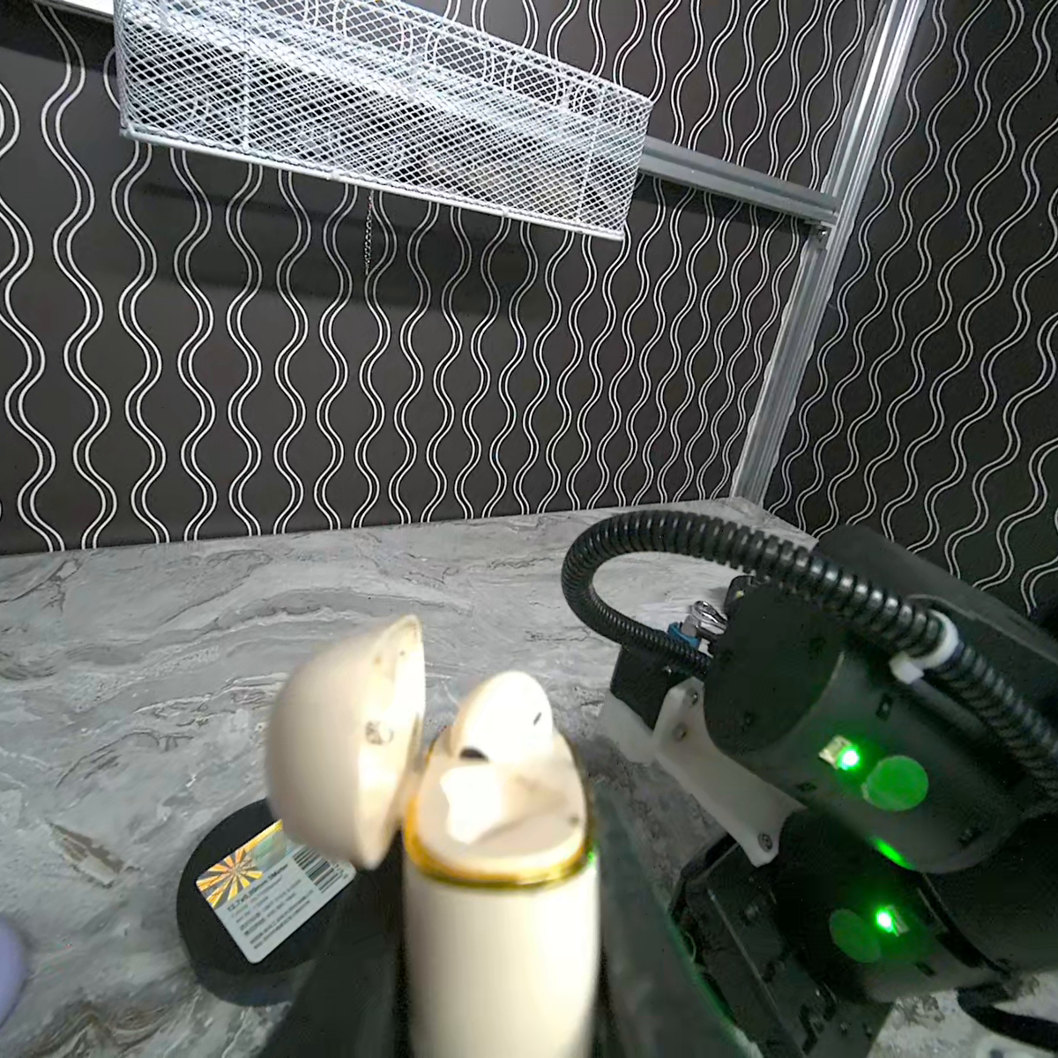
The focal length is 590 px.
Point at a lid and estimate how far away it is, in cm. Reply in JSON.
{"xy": [349, 741], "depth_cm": 7.0}
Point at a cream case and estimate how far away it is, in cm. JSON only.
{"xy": [502, 935], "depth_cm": 5.9}
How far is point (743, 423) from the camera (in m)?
0.95
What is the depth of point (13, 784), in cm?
31.1
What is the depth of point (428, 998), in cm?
6.2
